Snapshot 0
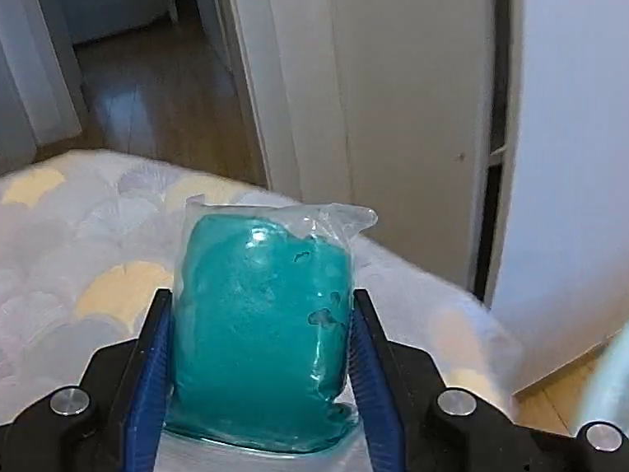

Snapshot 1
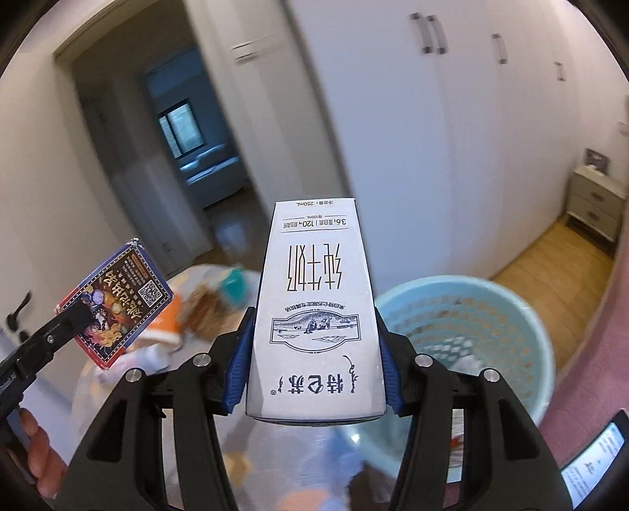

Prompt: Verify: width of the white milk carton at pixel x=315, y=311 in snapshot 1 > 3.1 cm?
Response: yep

